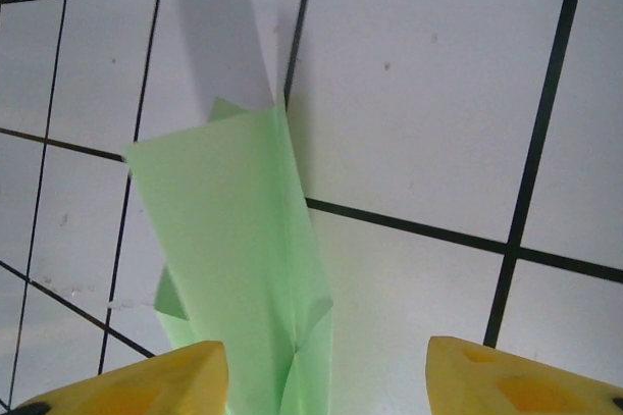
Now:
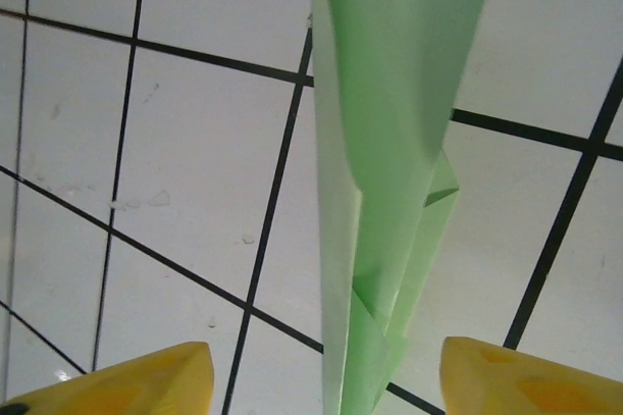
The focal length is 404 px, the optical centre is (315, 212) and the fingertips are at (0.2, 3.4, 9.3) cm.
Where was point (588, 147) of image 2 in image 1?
[508, 250]
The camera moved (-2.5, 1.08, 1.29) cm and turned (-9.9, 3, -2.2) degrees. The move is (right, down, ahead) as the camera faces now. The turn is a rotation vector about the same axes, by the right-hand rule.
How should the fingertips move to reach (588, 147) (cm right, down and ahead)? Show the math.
Same point in image 1: (508, 250)
Lens distortion: small
Corrected for the turn = (508, 250) rotated by (9.9, -3, 2.2) degrees = (482, 187)
Shift in x = 482 - 588 = -106 px
Pixels from centre = 482 - 315 = 167 px
Depth = (focal length * move right - pixels from centre * move ahead) / shift = (404 * (-2.5) - 167 * 1.29) / (-106) = (-1010 - 215.43) / (-106) = -1225.43 / (-106) = 11.6 cm
Right of the camera = (x - centre x) * depth / focal length = (588 - 315) * 11.6 / 404 = 7.8 cm
Down from the camera = (y - centre y) * depth / focal length = (147 - 212) * 11.6 / 404 = -1.9 cm
Offset = (right, down, depth) - fingertips = (7.8, -1.9, 11.6) - (0.2, 3.4, 9.3) = (7.6, -5.3, 2.3) cm
Between the fingers? no
